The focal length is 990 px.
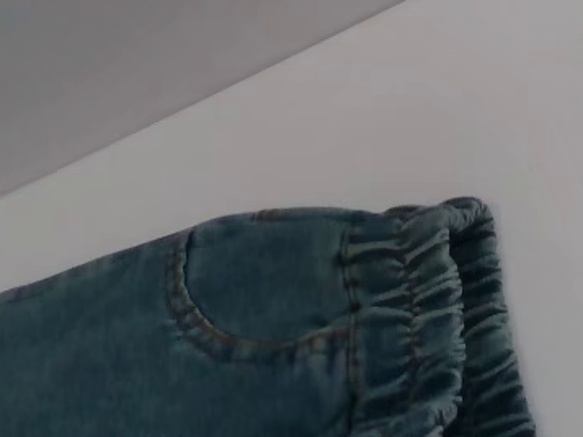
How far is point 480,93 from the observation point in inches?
17.63

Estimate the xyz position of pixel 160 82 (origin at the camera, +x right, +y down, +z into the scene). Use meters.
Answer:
(-0.069, -0.072, 0.522)

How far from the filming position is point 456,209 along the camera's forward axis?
404 millimetres

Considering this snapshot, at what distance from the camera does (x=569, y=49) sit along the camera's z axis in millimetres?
434

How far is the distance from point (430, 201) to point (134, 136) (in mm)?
204

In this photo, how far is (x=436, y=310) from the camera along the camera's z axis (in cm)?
37.9

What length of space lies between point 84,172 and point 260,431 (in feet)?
0.753

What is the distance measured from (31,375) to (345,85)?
212mm

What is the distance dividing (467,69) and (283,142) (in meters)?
0.101

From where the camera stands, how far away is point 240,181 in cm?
50.1

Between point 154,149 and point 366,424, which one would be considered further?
point 154,149

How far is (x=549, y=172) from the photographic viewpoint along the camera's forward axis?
1.332 ft

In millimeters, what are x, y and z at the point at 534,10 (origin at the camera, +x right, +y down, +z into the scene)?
(113, -97, 457)

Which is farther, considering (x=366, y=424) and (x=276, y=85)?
(x=276, y=85)

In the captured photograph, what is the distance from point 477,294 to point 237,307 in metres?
0.110

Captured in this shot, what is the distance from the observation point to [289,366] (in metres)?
0.412

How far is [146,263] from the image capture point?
48.9 centimetres

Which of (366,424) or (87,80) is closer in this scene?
(366,424)

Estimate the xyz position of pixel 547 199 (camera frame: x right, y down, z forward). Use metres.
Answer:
(0.104, -0.008, 0.399)

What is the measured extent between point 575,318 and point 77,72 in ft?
0.905

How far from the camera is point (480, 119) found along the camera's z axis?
0.440m
